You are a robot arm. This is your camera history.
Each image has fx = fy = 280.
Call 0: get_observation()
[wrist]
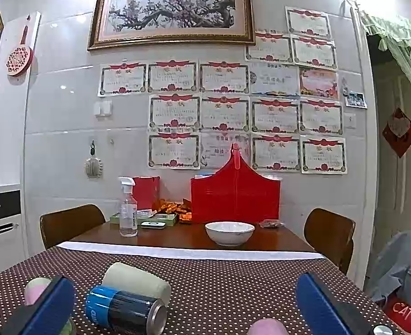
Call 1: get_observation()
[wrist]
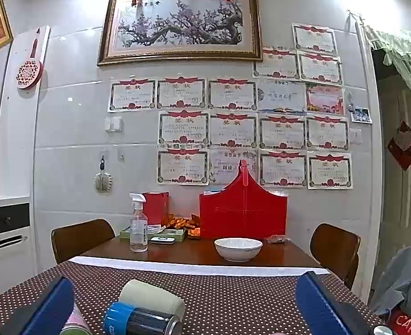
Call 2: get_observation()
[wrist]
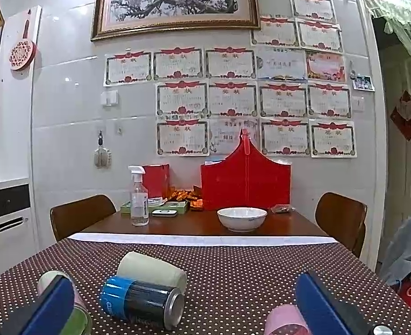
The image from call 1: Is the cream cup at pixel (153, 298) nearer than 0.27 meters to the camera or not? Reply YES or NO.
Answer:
NO.
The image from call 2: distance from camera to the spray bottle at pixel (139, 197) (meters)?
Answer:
About 1.0 meters.
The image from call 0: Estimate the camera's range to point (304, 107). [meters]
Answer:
About 1.4 meters.
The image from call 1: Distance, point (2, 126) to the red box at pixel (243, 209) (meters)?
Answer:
About 1.6 meters.
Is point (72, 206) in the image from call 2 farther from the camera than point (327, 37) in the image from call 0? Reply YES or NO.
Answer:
NO.
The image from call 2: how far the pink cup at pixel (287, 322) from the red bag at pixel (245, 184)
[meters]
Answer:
About 1.0 meters.
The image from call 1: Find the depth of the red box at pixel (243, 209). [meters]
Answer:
About 1.2 meters.
